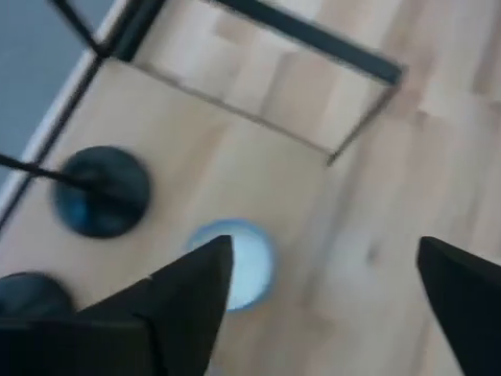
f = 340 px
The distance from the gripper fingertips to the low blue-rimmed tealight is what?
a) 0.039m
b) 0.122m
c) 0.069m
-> b
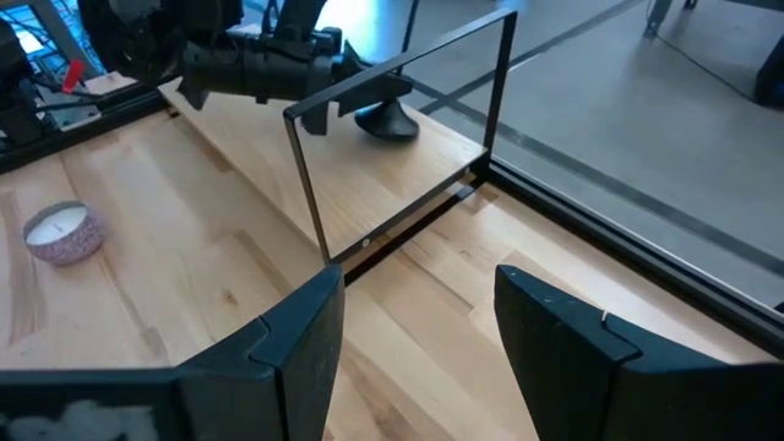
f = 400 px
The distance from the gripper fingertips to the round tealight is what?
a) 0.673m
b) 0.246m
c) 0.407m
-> c
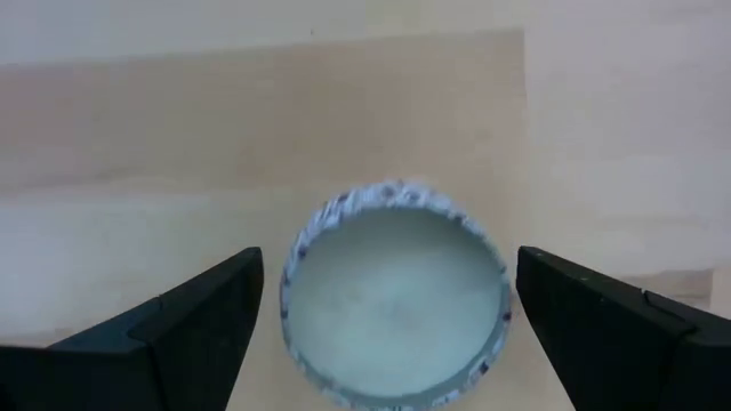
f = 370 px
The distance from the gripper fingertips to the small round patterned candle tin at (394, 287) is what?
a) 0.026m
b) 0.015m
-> b
